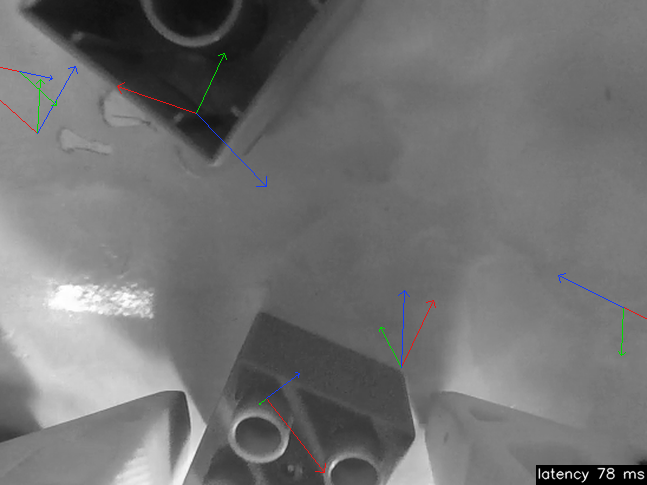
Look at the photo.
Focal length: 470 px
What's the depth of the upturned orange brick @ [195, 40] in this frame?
5.7 centimeters

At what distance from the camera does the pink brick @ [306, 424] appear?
7.7 centimeters

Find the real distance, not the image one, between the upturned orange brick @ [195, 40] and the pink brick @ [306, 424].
6.1 centimeters

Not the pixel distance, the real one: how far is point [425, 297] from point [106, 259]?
6.2 centimeters

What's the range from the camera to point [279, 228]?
8.5 centimeters

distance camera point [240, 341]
9.2 centimeters

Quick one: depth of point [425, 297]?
8.7 centimeters

